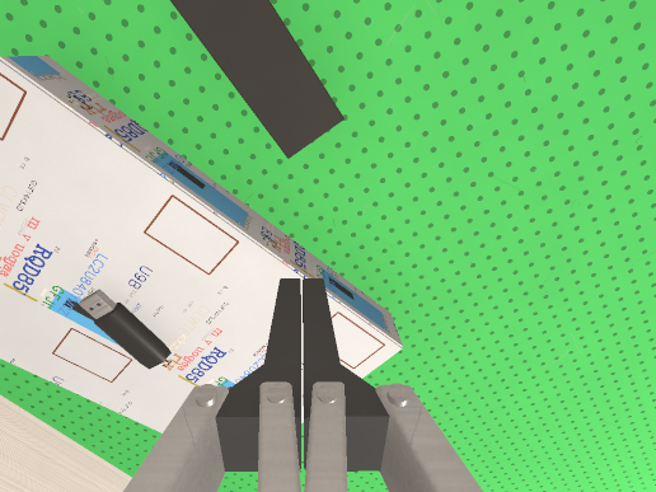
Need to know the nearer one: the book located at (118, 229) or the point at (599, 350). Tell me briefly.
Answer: Closer: the book located at (118, 229)
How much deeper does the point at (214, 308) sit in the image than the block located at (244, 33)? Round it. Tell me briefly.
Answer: 6 cm, approximately.
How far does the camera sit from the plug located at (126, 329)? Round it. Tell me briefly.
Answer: 17 cm from the camera.
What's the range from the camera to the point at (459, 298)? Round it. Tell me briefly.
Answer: Depth: 23 cm.
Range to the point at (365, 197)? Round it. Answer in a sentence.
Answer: The camera is 19 cm from the point at (365, 197).
